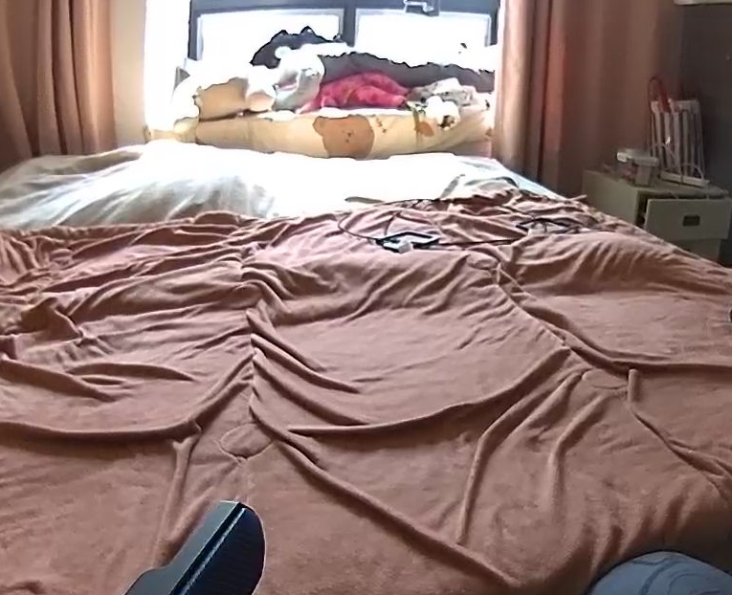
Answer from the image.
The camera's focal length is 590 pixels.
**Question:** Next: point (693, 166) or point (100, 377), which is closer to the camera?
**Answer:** point (100, 377)

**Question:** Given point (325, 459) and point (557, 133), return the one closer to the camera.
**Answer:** point (325, 459)

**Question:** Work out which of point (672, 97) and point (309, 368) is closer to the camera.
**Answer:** point (309, 368)

